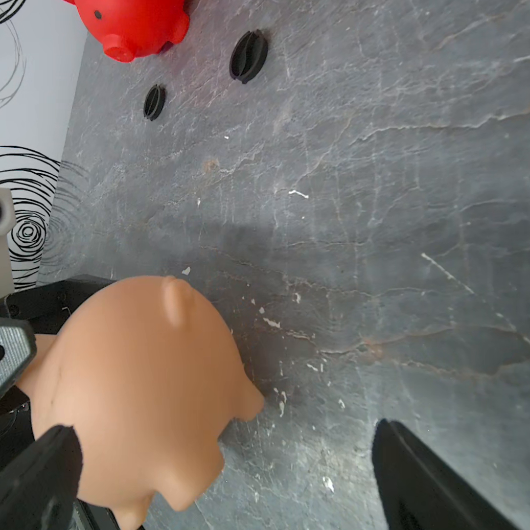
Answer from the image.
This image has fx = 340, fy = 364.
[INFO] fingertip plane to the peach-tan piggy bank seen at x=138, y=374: 46 mm
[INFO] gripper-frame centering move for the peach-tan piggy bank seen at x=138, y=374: Left by 38 mm, down by 25 mm
